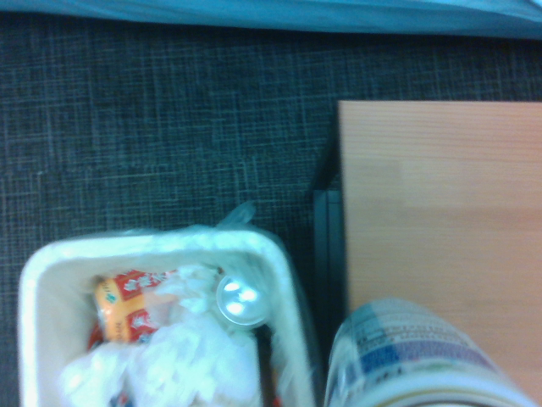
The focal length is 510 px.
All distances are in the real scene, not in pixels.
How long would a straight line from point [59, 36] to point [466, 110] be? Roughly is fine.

71 cm

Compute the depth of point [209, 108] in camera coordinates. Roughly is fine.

82 cm

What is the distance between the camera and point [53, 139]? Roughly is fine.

81 cm

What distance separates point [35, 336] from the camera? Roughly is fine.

46 cm

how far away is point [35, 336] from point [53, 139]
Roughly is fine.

43 cm

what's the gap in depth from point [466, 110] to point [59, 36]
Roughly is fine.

51 cm

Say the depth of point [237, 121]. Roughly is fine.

82 cm

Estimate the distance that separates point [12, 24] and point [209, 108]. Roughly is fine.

34 cm

